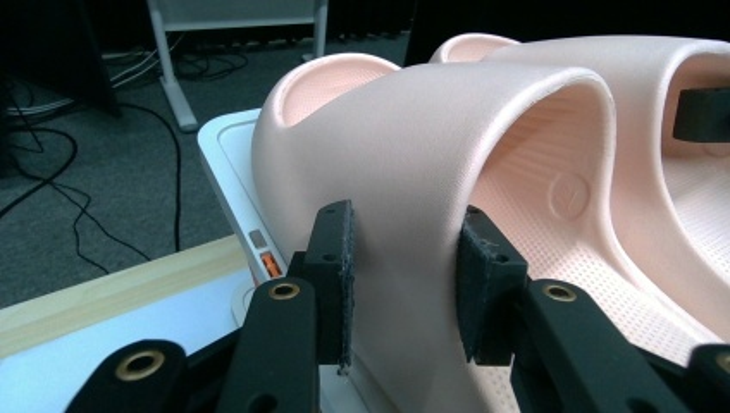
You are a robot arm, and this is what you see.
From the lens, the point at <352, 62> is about 18.0 cm away.
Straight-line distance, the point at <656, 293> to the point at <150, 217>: 131.2 cm.
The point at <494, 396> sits 7.6 cm from the camera.
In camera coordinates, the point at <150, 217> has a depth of 118.0 cm.
